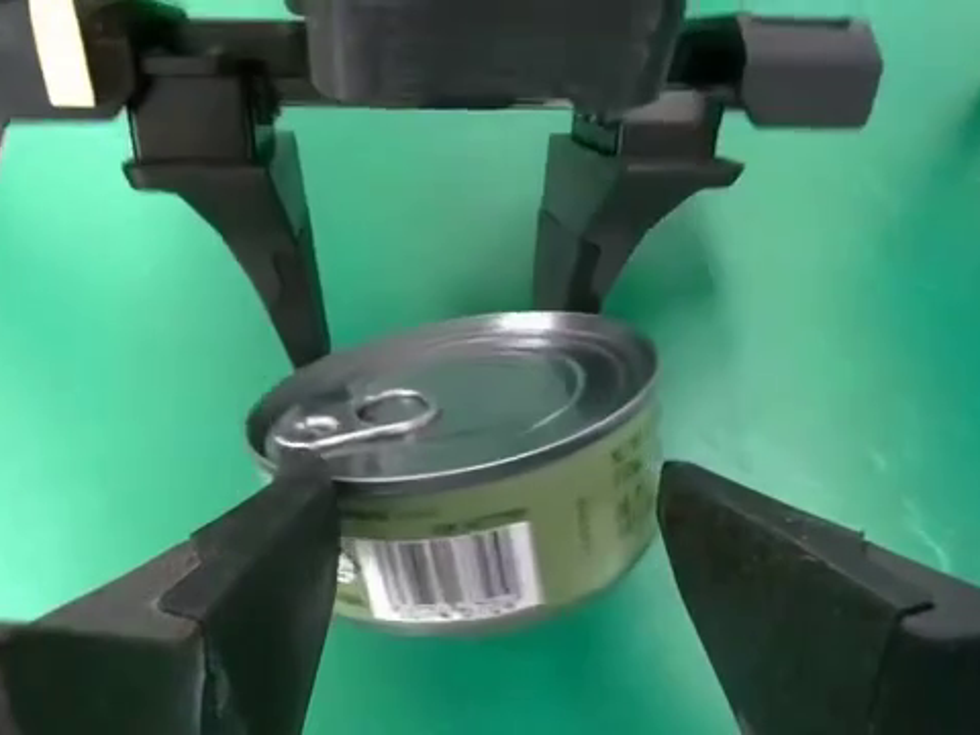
left/right + up/down from the gripper's centerline to the can @ [497, 429]
Answer in cm.
Answer: 0 cm left, 1 cm up
How far does the camera sit from the can @ [497, 429]?
1: 21 cm
2: 5 cm
3: 42 cm
4: 11 cm
Answer: 4
